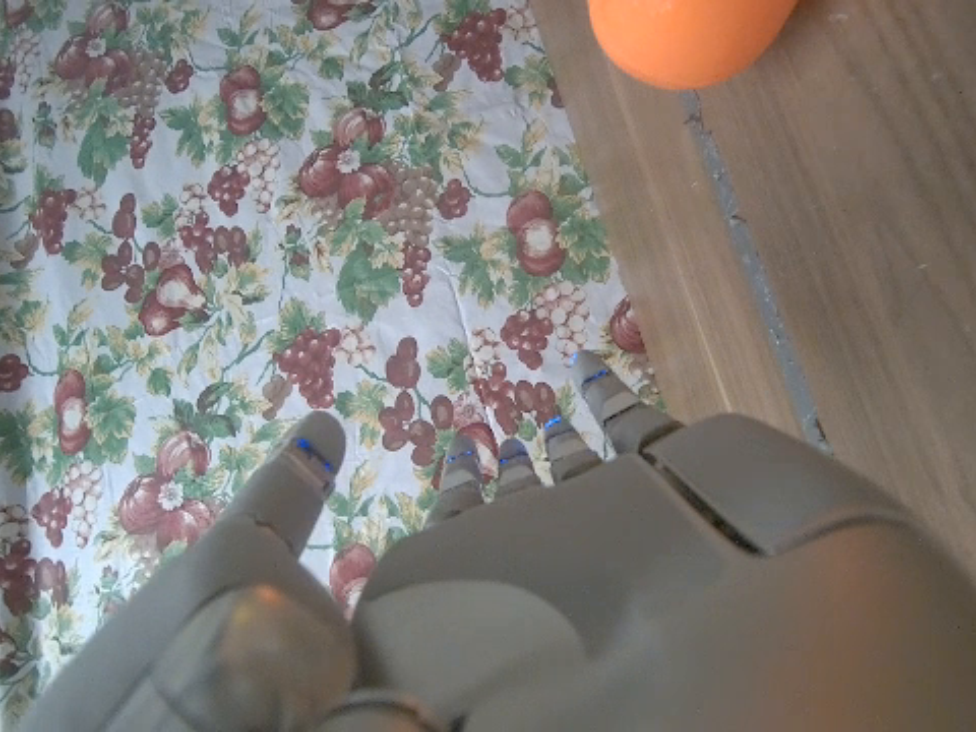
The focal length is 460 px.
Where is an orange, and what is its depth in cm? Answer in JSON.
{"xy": [682, 43], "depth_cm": 15.1}
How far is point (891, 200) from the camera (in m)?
0.152
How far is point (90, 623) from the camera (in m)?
0.516
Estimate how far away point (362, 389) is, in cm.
52.1
